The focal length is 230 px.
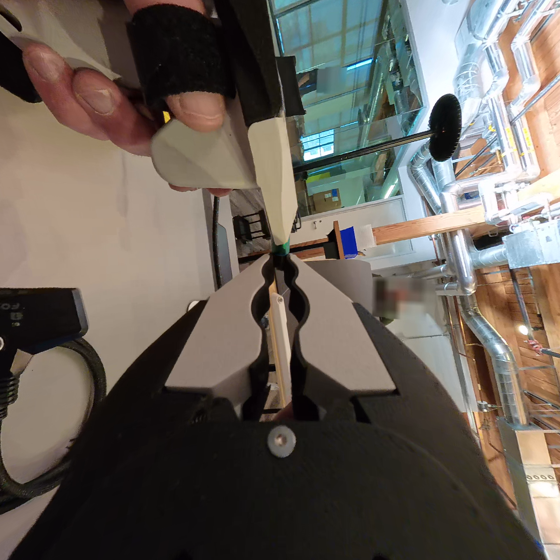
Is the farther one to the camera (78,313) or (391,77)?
(391,77)

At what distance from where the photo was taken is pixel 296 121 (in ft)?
16.145

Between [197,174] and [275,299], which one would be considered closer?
[197,174]

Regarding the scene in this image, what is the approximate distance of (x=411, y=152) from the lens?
361.4cm

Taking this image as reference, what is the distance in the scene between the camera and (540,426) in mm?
2854

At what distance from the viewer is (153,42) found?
2.97 inches

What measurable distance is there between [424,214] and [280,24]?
4305 mm

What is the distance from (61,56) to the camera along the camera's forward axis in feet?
0.325

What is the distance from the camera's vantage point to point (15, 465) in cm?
19.0

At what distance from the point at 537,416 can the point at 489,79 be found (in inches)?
155.50

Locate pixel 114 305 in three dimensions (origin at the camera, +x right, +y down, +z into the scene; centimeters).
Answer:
(-21.3, 3.3, 30.2)

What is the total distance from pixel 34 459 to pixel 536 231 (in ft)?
9.353

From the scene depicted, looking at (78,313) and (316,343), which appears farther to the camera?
(78,313)

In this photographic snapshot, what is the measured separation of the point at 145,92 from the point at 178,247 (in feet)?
1.324

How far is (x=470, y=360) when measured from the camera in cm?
353.4

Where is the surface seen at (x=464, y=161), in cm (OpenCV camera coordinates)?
(274.5, -175.7, 349.0)

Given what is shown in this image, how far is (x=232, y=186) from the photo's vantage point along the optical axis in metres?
0.108
